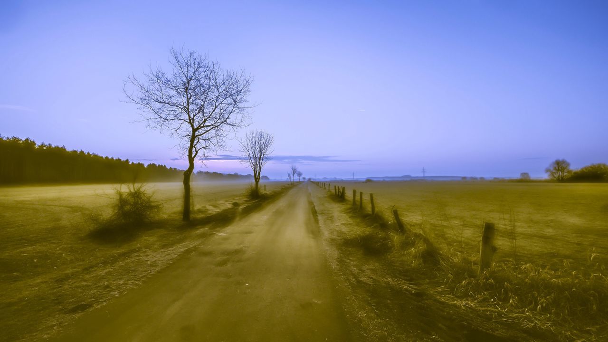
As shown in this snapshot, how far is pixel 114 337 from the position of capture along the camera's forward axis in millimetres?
3654

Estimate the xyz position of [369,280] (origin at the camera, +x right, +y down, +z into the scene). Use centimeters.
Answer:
(155, 259, 615)

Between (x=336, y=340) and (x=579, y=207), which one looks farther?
(x=579, y=207)

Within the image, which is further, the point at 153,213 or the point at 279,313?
the point at 153,213

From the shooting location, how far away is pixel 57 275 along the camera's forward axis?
6426 millimetres

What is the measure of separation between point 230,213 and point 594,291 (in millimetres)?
16007

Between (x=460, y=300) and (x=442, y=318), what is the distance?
0.93 meters

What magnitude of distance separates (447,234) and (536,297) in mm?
6649

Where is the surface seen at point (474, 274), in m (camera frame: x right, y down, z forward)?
(3.90, 2.37, 5.91)

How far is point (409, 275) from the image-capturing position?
255 inches

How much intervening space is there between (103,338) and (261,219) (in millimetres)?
11460

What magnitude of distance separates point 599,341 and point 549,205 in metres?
29.8

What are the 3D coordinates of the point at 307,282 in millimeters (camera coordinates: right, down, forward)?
(80, 2507, 5793)

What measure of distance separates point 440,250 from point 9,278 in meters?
11.2

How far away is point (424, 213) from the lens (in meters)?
18.9

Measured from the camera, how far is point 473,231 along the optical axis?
12.3m

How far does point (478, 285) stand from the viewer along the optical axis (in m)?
5.43

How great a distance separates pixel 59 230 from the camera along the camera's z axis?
11188 mm

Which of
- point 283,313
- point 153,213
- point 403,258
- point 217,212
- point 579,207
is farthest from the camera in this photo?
point 579,207

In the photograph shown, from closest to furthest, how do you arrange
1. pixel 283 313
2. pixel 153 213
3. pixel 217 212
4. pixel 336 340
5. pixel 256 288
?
pixel 336 340
pixel 283 313
pixel 256 288
pixel 153 213
pixel 217 212

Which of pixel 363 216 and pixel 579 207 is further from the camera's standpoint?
pixel 579 207

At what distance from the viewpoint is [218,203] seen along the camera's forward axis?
23.2m

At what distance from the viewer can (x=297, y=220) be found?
1488 cm
